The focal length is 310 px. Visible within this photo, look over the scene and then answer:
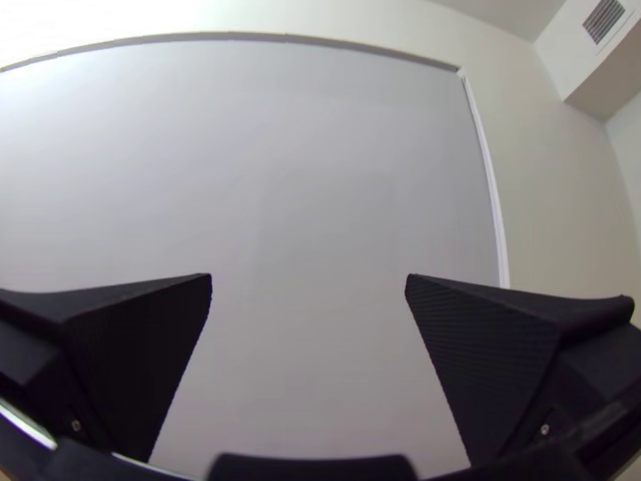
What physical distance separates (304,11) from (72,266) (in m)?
0.994

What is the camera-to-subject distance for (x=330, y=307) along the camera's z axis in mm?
589

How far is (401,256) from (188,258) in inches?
17.20

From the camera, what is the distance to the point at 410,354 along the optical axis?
58.6cm

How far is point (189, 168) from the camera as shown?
2.015ft

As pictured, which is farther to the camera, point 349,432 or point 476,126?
point 476,126

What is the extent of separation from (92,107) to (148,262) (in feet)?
1.637

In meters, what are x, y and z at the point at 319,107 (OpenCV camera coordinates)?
(-0.002, -0.322, 0.694)

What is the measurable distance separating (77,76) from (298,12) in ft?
2.502

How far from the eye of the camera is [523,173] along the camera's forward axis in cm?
75.8

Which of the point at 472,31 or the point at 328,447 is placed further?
the point at 472,31

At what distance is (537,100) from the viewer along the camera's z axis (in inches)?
34.33

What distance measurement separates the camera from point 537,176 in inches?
30.22

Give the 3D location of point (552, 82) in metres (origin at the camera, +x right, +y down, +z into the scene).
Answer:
(1.065, -0.670, 0.943)

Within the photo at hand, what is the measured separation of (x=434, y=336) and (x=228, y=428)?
0.575m

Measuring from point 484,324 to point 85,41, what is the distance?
126.5cm

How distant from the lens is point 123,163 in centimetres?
59.4

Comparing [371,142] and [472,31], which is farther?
[472,31]

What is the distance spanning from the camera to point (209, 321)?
551mm

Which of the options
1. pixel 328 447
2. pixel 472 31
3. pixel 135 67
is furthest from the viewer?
pixel 472 31

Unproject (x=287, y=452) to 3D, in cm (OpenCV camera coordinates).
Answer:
(-6.2, 42.6, 50.1)

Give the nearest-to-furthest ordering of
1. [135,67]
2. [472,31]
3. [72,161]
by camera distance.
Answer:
[72,161], [135,67], [472,31]

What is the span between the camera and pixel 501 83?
847mm
